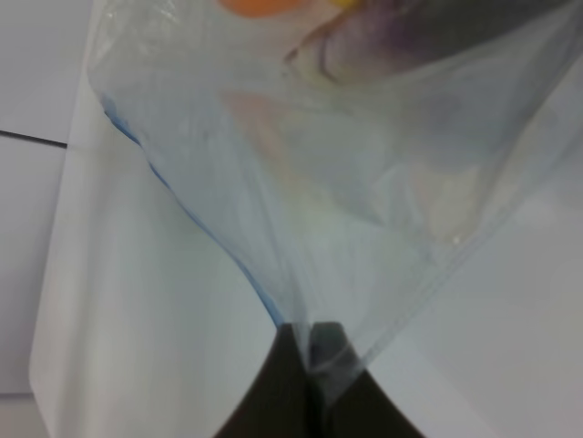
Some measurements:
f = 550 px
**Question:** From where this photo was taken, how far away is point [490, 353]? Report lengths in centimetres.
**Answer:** 17.5cm

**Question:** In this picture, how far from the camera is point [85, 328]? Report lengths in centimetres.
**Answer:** 53.3cm

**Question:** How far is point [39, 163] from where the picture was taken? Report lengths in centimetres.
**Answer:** 67.1cm

